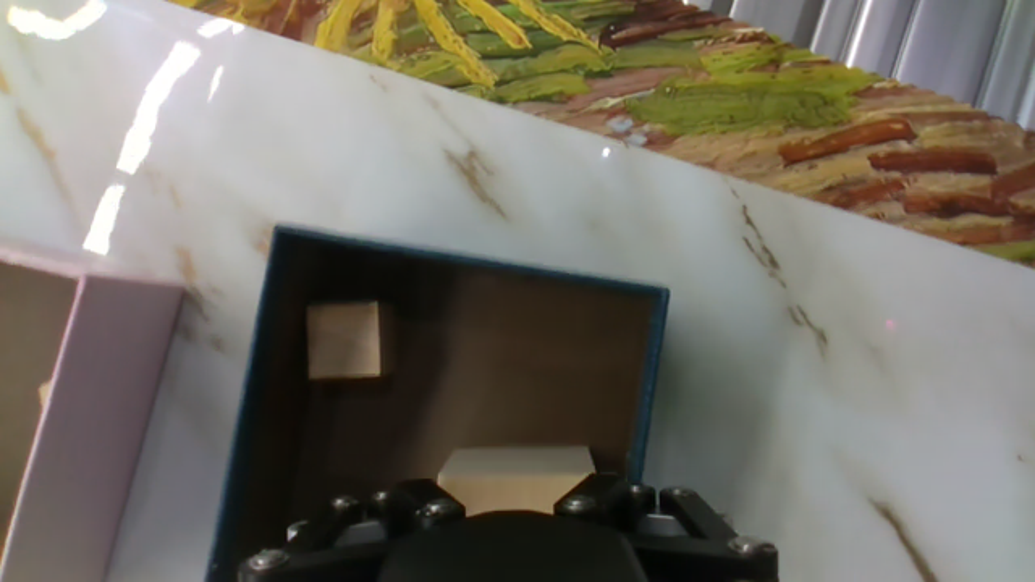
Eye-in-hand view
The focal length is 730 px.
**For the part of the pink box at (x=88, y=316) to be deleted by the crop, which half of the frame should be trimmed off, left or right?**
Left

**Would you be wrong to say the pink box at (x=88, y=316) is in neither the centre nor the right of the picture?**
No

